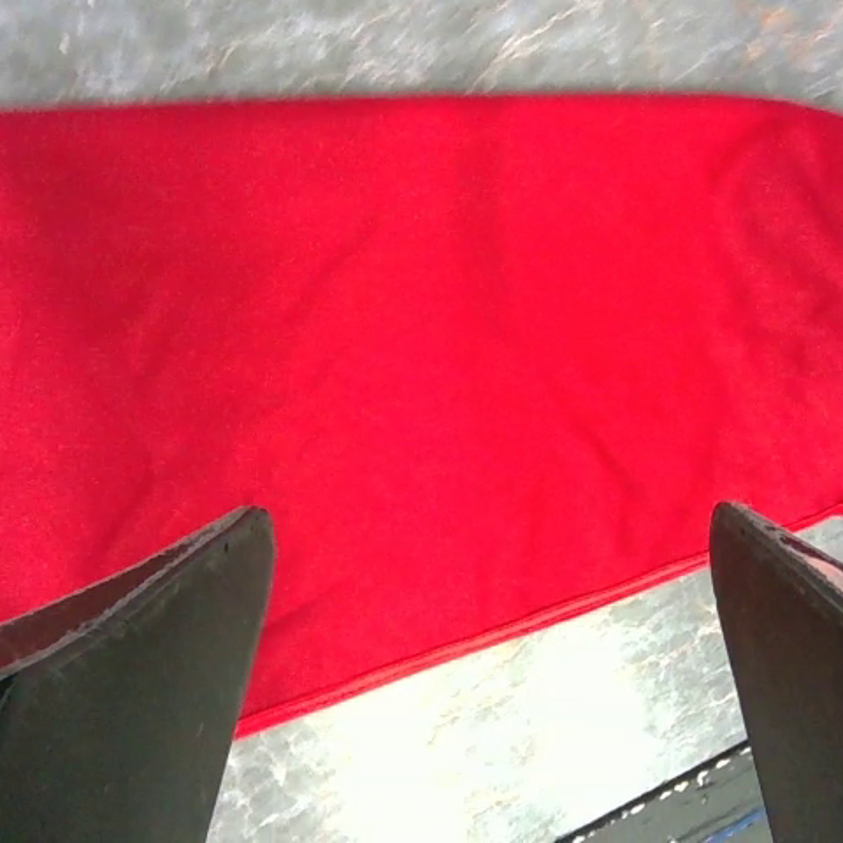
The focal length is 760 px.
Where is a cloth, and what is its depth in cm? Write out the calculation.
Position in the image: (471, 325)
Endpoints: (333, 100), (341, 697)
Apparent size = √((341 - 333)² + (697 - 100)²) = 597 px
True size ≈ 23.1 cm
Distance from the camera = focal length × true size / apparent size = 760 × 23.1 / 597 = 29.4 cm
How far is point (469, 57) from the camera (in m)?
0.268
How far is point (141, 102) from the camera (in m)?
0.224
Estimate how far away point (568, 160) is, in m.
0.297
